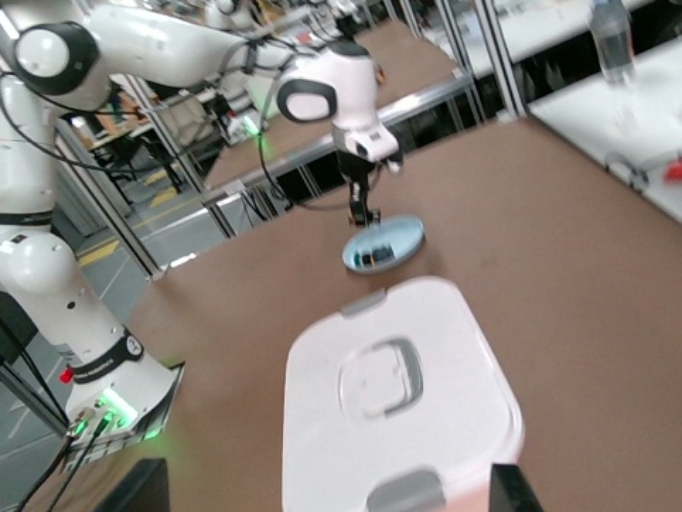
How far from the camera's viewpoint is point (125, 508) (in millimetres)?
124

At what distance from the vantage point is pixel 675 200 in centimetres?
87.3

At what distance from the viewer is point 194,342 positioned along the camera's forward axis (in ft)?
3.92

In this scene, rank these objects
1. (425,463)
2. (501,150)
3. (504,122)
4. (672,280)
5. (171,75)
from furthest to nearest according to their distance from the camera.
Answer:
(504,122) > (501,150) > (171,75) > (672,280) > (425,463)

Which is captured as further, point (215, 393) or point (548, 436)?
point (215, 393)

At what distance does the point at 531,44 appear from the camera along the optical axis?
2124 mm

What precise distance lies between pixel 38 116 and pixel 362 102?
521 mm

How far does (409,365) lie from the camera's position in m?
0.59

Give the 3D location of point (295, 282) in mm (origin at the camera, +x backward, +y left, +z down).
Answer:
(-1225, 100, 59)

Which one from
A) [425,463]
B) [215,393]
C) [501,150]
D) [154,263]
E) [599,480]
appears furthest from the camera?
[154,263]

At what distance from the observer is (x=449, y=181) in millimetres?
1313

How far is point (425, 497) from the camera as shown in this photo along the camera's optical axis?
0.45m

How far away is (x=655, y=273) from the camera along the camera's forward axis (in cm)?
75.3

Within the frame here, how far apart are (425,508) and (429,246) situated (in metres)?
0.70

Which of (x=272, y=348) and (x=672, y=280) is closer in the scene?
(x=672, y=280)

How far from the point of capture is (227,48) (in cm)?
89.9

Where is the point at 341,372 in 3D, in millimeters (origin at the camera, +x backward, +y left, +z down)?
(-628, -2, 135)

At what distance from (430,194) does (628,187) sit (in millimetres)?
460

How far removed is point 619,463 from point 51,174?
915mm

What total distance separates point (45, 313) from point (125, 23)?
0.48 metres

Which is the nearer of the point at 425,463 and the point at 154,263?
the point at 425,463

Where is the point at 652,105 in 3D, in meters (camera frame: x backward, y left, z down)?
(-1.188, -0.695, -0.336)

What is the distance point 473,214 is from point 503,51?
554 mm
